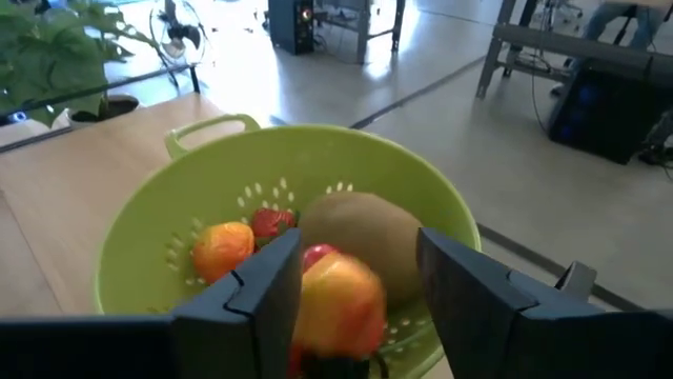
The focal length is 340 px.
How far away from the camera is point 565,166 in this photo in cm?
204.7

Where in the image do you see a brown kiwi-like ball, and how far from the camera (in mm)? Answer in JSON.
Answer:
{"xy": [363, 234], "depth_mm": 147}

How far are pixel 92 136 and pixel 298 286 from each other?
31.7 centimetres

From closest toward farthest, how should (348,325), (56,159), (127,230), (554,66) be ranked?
(348,325)
(127,230)
(56,159)
(554,66)

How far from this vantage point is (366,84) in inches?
113.88

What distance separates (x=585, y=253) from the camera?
60.59 inches

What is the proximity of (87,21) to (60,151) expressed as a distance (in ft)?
0.680

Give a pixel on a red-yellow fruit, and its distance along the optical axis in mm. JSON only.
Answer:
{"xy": [339, 300], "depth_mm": 103}

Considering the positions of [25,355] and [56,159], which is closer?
[25,355]

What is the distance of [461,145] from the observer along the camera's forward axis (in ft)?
7.230

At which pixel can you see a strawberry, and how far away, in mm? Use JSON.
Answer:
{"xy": [274, 222], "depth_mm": 182}

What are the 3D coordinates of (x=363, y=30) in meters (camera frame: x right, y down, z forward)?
(0.275, -1.432, 3.095)

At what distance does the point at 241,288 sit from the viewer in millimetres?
66

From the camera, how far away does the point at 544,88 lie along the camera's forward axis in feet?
9.474

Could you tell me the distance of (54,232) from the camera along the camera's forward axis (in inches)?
8.81

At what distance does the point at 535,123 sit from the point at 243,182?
2.731m

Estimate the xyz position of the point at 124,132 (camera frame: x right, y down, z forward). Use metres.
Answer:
(-0.199, -0.053, 0.323)

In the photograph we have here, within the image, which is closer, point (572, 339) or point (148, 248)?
point (572, 339)

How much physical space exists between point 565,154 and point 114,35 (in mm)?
2455

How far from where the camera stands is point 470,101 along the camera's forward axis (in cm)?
269.9
